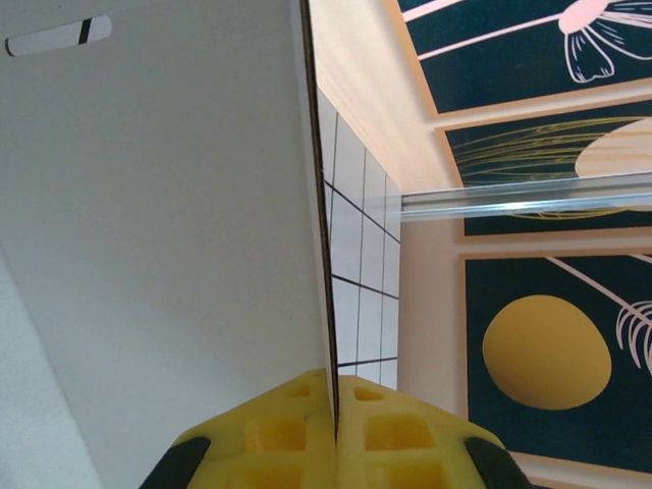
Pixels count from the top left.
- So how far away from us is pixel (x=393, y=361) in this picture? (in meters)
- 0.663 m, roughly.
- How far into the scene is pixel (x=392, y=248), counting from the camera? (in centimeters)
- 67.9 cm.
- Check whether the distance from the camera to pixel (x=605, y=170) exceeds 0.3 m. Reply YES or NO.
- YES
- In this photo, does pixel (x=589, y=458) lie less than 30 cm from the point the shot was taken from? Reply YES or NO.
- NO
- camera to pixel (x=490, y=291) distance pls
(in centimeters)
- It's roughly 68.9 cm from the lens.
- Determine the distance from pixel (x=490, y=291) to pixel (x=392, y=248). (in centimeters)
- 18.6 cm
